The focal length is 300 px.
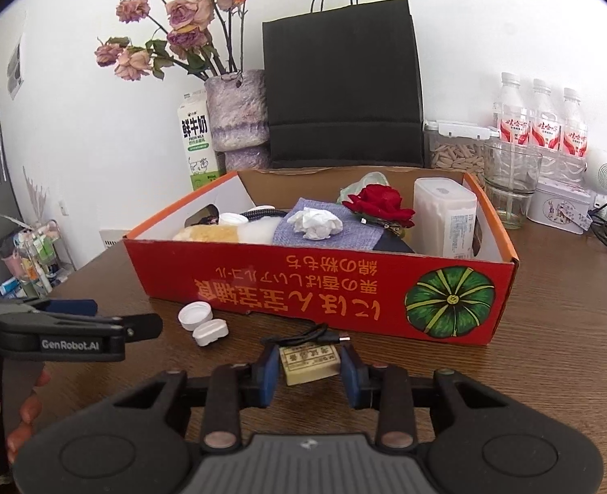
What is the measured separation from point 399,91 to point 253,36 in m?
0.351

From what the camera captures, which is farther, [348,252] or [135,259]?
[135,259]

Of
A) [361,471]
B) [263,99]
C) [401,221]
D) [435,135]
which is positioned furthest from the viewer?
[263,99]

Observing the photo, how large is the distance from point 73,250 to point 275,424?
176.3 cm

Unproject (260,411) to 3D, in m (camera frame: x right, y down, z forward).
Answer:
(-0.027, 0.099, 0.162)

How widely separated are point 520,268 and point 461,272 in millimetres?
169

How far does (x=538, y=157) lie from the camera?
0.941 feet

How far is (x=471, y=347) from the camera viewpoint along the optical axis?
181 mm

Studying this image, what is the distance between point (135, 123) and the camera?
75.9 centimetres

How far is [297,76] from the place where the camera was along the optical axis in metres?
0.439

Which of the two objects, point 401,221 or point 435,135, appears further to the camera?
point 435,135

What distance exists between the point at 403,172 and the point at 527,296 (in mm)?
213

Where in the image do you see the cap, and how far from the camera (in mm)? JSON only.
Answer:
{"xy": [194, 313], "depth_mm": 230}

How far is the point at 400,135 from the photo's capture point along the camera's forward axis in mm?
410

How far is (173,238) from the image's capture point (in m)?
0.289

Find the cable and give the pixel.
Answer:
[309, 336]

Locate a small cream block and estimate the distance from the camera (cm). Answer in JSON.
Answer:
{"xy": [309, 366], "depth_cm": 12.6}

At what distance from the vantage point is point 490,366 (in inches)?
6.44

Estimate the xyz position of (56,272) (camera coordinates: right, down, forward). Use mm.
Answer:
(-1567, 109, 1434)

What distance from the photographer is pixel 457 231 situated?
0.716ft
